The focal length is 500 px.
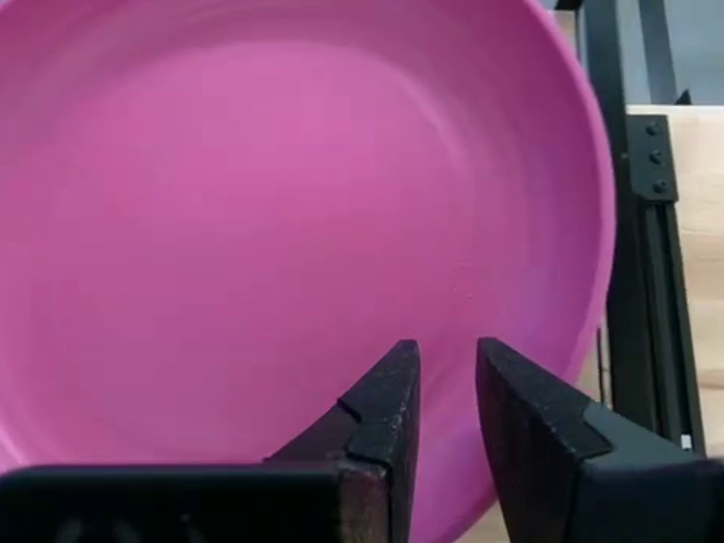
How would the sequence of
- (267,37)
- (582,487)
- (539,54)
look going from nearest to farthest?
(582,487), (539,54), (267,37)

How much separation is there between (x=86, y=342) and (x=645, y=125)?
1.105 feet

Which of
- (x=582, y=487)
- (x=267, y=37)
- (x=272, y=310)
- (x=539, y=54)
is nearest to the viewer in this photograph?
(x=582, y=487)

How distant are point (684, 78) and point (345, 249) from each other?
1.517m

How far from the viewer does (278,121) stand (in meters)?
0.175

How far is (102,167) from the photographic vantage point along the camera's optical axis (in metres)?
0.177

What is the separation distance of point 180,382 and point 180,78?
10.6 cm

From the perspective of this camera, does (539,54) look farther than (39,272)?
No

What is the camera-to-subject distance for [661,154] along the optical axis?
1.000 feet

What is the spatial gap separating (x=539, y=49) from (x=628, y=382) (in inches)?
4.27

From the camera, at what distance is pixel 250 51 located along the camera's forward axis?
0.182 m

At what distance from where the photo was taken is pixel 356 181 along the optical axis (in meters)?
0.164

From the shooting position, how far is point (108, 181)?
0.176 metres

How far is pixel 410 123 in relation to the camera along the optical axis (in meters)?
0.164

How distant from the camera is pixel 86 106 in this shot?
0.183 m

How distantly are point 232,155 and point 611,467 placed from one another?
0.501 feet

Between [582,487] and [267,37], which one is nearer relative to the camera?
[582,487]

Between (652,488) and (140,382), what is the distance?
14.6 cm

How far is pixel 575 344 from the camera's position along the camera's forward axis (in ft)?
0.353

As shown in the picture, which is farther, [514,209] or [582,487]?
[514,209]

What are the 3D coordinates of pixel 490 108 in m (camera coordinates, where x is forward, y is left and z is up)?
(0.152, -0.040, 0.051)

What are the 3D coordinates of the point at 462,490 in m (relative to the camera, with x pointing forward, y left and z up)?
(0.107, -0.022, -0.048)

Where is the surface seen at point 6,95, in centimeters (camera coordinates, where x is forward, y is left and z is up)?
(17.6, 11.8, 5.9)
